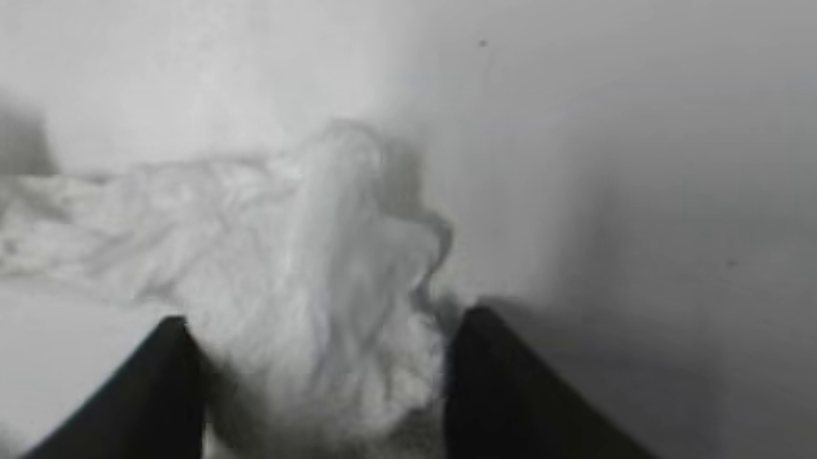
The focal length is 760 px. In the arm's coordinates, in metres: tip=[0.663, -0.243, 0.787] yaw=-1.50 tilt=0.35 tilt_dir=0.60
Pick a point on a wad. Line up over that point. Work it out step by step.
Wad: at (302, 280)
Spot straight below the gripper: (328, 380)
Gap right in the picture ≈ -0.002 m
Gap up in the picture ≈ 0.018 m
Picture right, in the arm's axes = (cos(yaw), sin(yaw)) = (cos(-1.50), sin(-1.50)) = (0.071, -0.997)
Picture up, in the arm's axes = (-sin(yaw), cos(yaw)) = (0.997, 0.071)
Move = gap right × picture right + gap up × picture up = -0.002 × (0.071, -0.997) + 0.018 × (0.997, 0.071) = (0.018, 0.003) m
Goal = tip + move = (0.663, -0.243) + (0.018, 0.003) = (0.681, -0.240) m
Distance to move = √(0.018² + 0.003²) = 0.018 m
Already lined up (within 0.02 m)? 0.018 < 0.02, so yes
